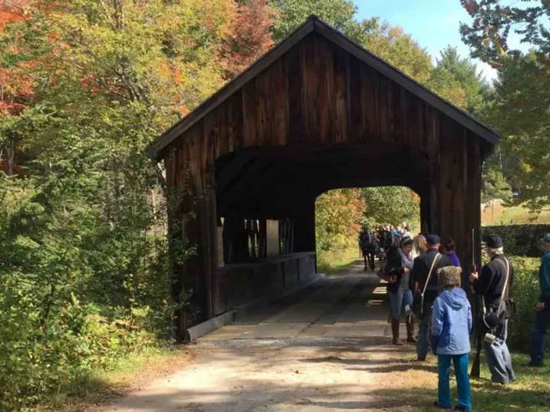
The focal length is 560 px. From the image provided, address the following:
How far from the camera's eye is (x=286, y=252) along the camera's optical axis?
821 inches

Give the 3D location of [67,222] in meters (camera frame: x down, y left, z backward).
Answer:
(0.22, 2.84, -7.61)

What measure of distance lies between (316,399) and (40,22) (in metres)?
9.85

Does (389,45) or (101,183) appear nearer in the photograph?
(101,183)

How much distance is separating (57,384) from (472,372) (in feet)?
16.6

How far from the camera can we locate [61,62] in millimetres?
17812

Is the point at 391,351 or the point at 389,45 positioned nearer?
the point at 391,351

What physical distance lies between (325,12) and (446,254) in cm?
2866

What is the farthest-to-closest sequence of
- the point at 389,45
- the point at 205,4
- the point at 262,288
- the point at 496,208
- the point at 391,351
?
the point at 496,208, the point at 389,45, the point at 205,4, the point at 262,288, the point at 391,351

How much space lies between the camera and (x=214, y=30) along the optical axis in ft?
76.4

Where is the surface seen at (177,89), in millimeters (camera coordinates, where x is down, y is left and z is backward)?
(-3876, 3228, -18538)

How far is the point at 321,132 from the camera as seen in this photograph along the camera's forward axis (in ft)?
34.2

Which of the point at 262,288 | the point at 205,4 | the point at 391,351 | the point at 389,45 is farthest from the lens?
the point at 389,45

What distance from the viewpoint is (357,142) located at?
1048cm

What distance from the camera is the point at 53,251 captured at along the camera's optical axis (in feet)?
23.2

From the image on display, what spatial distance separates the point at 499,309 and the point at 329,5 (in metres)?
31.1

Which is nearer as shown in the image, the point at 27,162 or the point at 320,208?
the point at 27,162

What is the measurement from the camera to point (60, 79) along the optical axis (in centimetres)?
1798

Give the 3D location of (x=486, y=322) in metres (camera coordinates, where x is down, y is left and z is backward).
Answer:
(1.36, -2.46, -6.59)

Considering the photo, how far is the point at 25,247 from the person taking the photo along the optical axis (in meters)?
7.06

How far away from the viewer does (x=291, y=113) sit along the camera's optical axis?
10565mm

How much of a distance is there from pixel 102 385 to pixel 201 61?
16145 millimetres

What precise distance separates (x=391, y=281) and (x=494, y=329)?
2.29 metres
